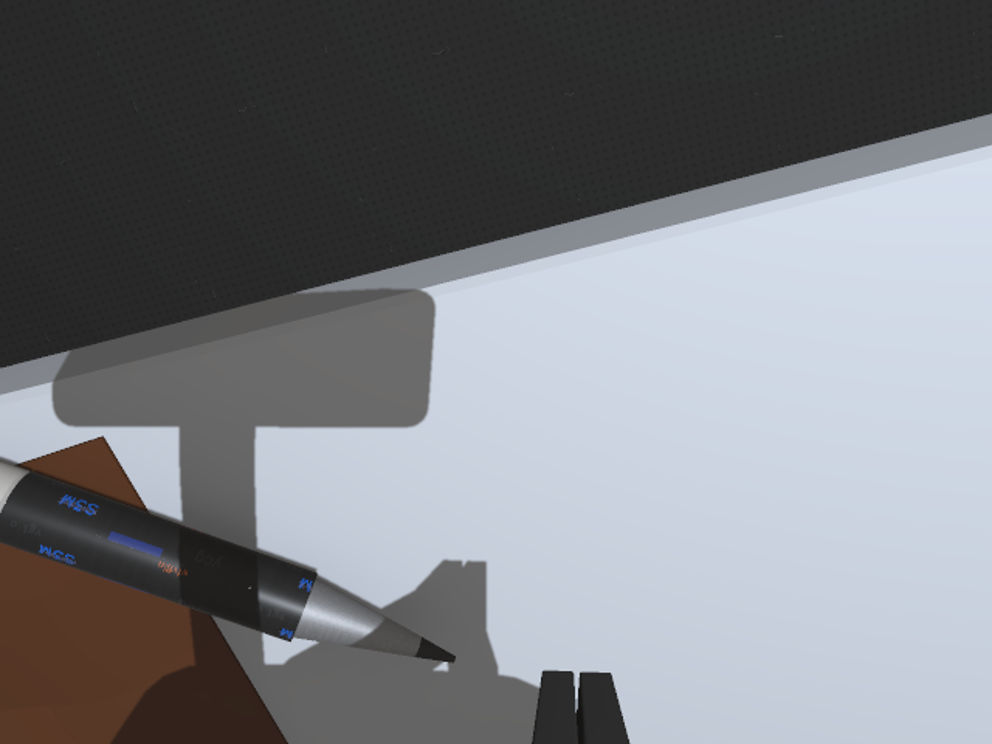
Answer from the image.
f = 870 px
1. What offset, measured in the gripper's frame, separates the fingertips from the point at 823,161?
0.059 metres to the right, 0.066 metres up, 0.104 metres forward
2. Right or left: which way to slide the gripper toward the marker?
Left
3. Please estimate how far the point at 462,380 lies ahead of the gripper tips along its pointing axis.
0.081 metres
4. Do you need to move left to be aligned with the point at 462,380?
Yep
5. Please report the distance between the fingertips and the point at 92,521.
0.127 metres
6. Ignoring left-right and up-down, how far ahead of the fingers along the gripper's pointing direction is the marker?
0.063 metres
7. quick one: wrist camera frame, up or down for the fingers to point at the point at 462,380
Up
